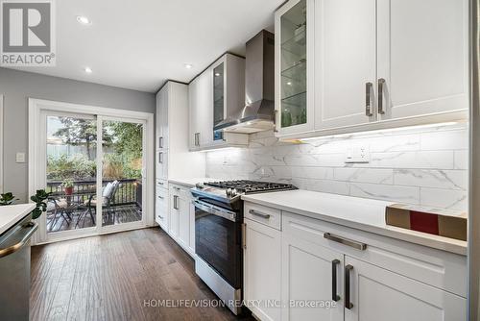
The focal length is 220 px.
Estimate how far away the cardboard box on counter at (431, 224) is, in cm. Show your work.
Opposite edges: (384, 213), (466, 228)
Actual size ≈ 30.9 cm
Apparent size = sqrt((466 - 384)^2 + (228 - 213)^2) = 83 px
Distance = focal length * actual size / apparent size = 220 * 30.9 / 83 = 81.9 cm
